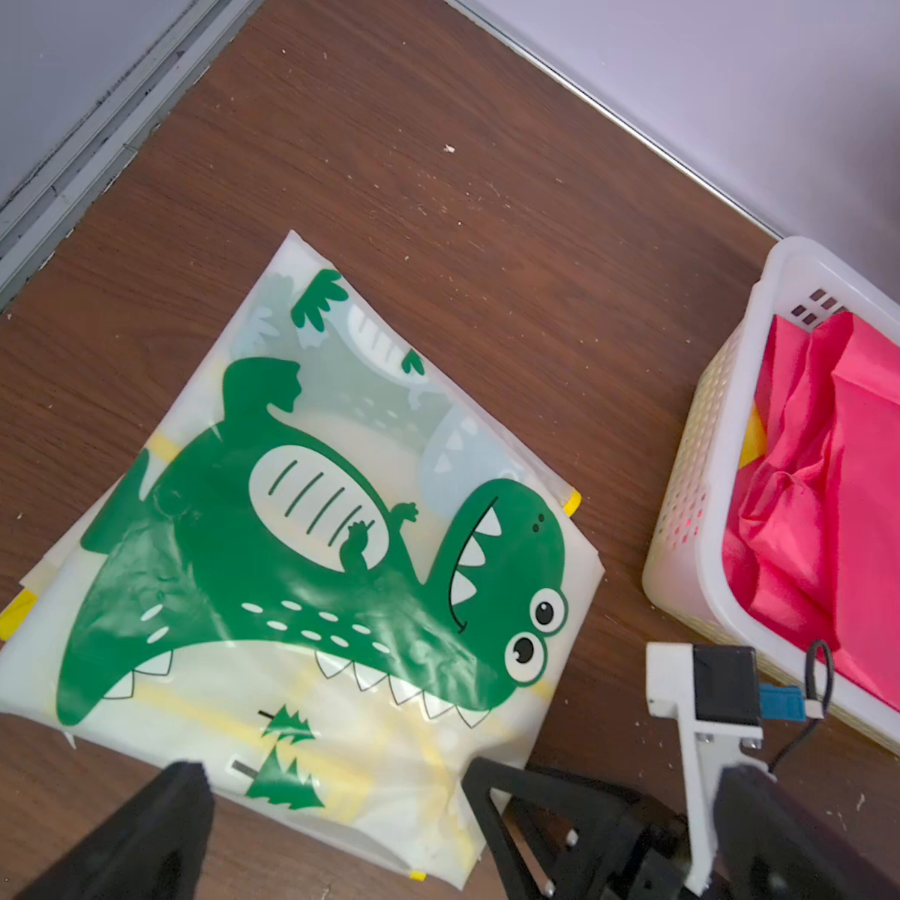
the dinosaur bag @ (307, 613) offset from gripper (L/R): left by 7 centimetres
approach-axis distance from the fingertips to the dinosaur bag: 11 centimetres
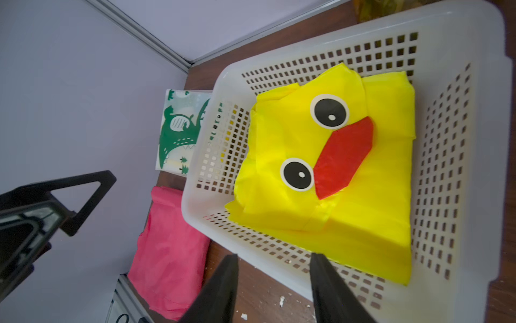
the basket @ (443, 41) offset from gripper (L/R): right by 16 centimetres
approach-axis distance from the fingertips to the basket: 13 centimetres
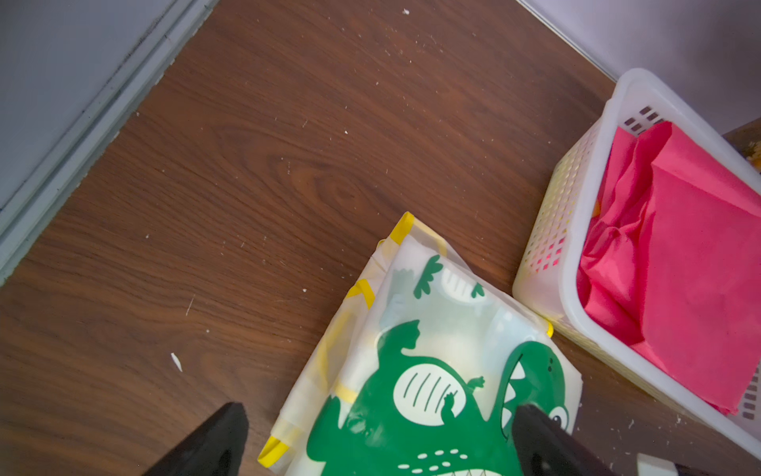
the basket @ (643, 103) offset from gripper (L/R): right by 27 centimetres
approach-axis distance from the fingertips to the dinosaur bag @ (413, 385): 5 centimetres
